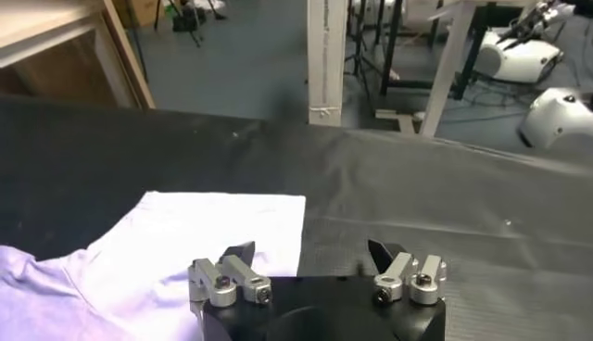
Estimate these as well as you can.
Prompt: Along the viewing direction, how far away is point x=281, y=246 (meters)? Reply in plain English.
Response: Measured from the camera, point x=281, y=246 is 0.245 m away.

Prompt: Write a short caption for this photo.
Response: Robot gripper over a pale garment

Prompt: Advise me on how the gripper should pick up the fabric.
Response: Pinch a single edge or corner gently between the jaws and lift slowly so it doesn't bunch up.

Prompt: Please tell me whether the point at x=222, y=227 or point x=293, y=61 is farther from the camera. Reply in plain English.
Response: For the point at x=222, y=227 versus point x=293, y=61, the deeper object is point x=293, y=61.

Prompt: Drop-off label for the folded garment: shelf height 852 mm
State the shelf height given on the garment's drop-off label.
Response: 852 mm

Prompt: From this vantage point, how far off is the point at x=462, y=204 (meters)? Reply in plain English.
Response: The z-distance from the camera to the point at x=462, y=204 is 0.277 m.

Prompt: how much behind point x=457, y=296 is point x=60, y=144
Use meters. Reply in plain English.
Response: Relative to point x=457, y=296, point x=60, y=144 is further back by 0.143 m.

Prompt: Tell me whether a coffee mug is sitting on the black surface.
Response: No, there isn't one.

